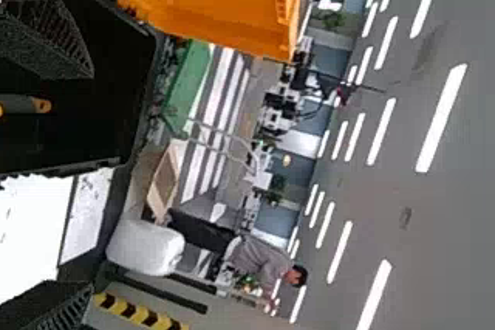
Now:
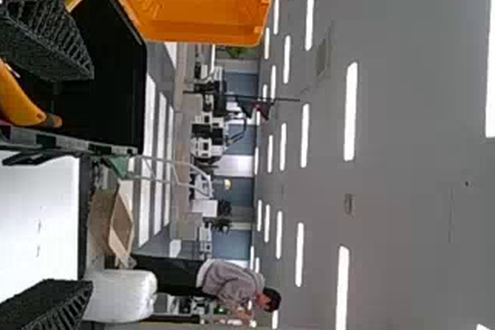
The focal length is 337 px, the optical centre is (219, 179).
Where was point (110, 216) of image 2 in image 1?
[154, 172]
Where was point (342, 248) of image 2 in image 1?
[385, 262]
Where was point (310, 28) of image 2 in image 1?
[422, 15]
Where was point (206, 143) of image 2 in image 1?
[275, 114]
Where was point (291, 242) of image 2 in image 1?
[335, 237]
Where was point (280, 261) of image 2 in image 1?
[319, 251]
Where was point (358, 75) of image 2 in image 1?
[462, 82]
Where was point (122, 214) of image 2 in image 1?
[168, 171]
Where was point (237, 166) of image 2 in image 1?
[302, 144]
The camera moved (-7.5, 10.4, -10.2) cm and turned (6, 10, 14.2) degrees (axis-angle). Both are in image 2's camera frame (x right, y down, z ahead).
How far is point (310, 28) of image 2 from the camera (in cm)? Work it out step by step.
In image 1: (422, 15)
Lens distortion: small
With the camera's turn undone = (422, 15) rotated by (-6, -10, -14.2) degrees = (306, 34)
Disparity in y = 34 - 28 = 6 px, too small to triangulate
Depth ≈ 668.0 cm
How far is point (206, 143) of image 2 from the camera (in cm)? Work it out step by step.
In image 1: (275, 114)
Lens distortion: small
With the camera's turn undone = (275, 114) rotated by (-6, -10, -14.2) degrees = (203, 146)
Disparity in x = 203 - 206 = -3 px, too small to triangulate
Depth ≈ 951.9 cm
